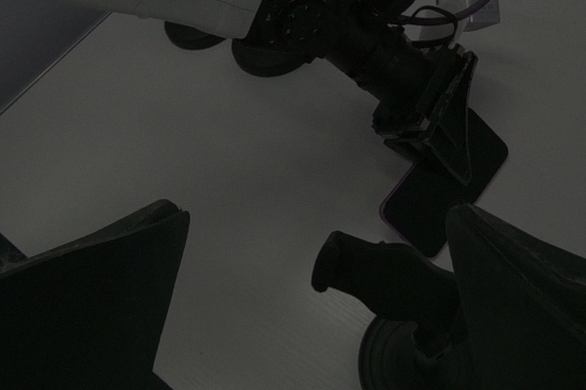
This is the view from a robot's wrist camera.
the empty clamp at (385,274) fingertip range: 8.3 cm
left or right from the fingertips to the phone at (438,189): right
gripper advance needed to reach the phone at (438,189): 18.4 cm
